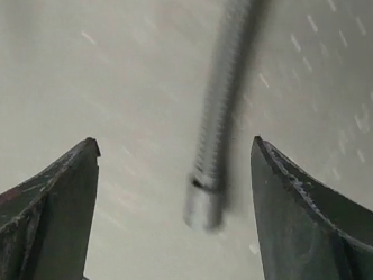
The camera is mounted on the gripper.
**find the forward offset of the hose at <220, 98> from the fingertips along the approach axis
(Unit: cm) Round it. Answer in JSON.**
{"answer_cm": 6}

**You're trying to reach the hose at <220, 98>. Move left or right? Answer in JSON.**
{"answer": "right"}

